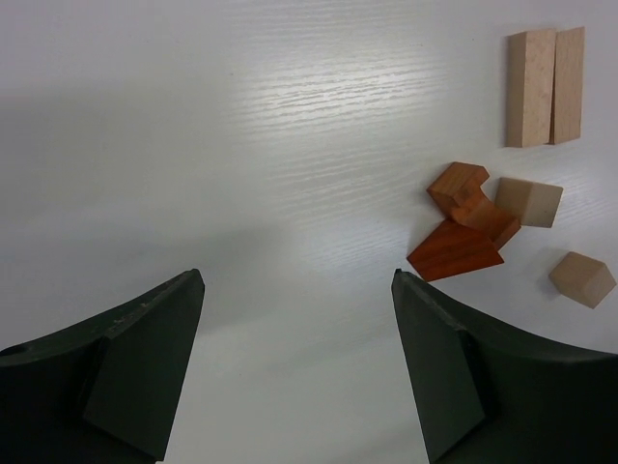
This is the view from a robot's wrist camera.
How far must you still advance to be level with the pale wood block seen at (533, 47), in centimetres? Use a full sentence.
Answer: The remaining forward travel before the fingers are even with the pale wood block seen at (533, 47) is 16.8 centimetres.
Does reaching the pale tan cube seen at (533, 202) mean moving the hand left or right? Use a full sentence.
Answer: In the photo, the pale tan cube seen at (533, 202) is found to the right of the gripper.
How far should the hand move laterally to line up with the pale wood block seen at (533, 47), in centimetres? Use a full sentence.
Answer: The lateral shift required before the jaws line up with the pale wood block seen at (533, 47) is 15.3 centimetres to the right.
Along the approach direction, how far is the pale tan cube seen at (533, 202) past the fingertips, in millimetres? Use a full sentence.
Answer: The approach depth from the fingertips to the pale tan cube seen at (533, 202) is about 100 millimetres.
